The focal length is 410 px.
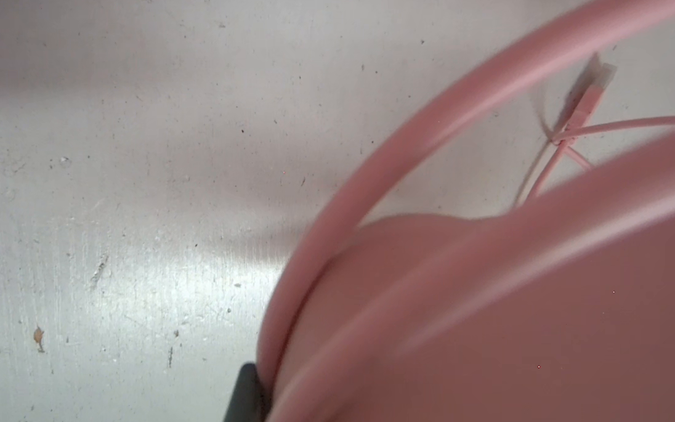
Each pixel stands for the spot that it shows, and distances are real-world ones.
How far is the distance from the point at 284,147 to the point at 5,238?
0.388 feet

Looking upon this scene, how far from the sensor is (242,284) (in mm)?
200

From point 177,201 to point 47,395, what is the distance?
3.72 inches

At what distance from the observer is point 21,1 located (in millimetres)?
119

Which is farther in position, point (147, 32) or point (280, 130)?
point (280, 130)

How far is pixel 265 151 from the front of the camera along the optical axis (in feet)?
0.605

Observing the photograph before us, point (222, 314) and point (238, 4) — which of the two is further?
point (222, 314)

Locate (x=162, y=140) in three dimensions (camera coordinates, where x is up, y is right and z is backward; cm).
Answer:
(2.7, -7.2, -15.9)

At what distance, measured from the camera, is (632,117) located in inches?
12.50

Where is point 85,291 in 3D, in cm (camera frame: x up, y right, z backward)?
(-3.1, -10.5, -16.2)

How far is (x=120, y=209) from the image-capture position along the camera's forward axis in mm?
159

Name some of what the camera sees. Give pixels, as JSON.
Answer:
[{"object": "pink headset", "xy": [571, 369]}]

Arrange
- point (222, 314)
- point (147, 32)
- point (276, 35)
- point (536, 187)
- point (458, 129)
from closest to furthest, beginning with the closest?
point (458, 129), point (147, 32), point (276, 35), point (222, 314), point (536, 187)

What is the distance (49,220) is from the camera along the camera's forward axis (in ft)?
0.480

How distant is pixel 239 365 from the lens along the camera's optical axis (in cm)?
21.3

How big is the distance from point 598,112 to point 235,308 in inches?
10.22

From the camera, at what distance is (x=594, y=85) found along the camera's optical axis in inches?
11.18
